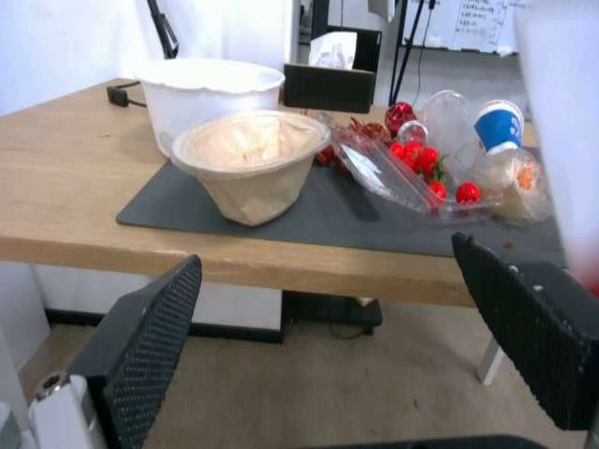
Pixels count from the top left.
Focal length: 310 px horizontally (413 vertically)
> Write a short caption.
A robot gripper in front of a table with containers and bright red produce.
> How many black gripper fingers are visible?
There are two black gripper fingers.
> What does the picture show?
A gripper faces a wooden table holding a white tub, a beige bowl-shaped container, small red tomato-like items, clear plastic packaging and a blue and white cup on a dark mat.
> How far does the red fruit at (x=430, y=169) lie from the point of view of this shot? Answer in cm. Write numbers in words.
Forty-one centimetres.
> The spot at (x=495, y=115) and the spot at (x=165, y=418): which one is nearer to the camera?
The spot at (x=495, y=115).
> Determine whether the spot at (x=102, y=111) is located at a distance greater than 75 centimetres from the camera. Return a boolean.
False
